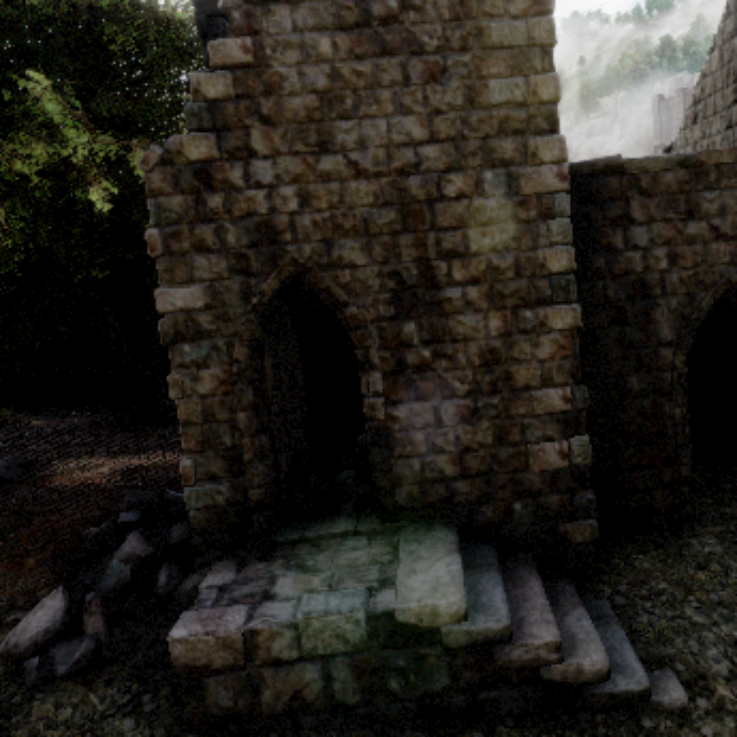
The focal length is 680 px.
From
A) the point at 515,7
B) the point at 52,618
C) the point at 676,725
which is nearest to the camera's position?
the point at 676,725

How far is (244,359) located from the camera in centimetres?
1032

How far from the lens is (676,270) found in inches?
420

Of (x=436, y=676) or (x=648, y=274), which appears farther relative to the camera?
(x=648, y=274)

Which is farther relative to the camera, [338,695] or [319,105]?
[319,105]

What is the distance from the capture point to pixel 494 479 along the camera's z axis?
10.4 meters

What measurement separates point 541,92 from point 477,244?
236 cm

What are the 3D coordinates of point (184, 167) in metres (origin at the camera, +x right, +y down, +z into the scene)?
(-2.53, -2.89, 9.91)

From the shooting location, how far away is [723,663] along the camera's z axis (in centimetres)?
868

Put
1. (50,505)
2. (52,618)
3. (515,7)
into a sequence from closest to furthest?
(515,7), (52,618), (50,505)

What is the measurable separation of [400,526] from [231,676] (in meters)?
3.02

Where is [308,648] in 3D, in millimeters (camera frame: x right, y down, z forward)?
(-620, 3207, 8483)

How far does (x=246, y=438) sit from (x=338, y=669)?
11.5ft

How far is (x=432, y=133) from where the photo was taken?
9.53m

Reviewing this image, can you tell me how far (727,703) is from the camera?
819 centimetres

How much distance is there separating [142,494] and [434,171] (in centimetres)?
752

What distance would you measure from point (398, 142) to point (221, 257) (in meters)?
3.03

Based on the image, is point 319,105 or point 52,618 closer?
point 319,105

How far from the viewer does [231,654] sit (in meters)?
8.56

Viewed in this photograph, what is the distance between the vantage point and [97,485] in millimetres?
14668

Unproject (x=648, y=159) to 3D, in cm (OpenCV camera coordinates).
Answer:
(456, -342, 1033)

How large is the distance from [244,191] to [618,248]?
592 cm

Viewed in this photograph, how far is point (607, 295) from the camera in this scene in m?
10.8
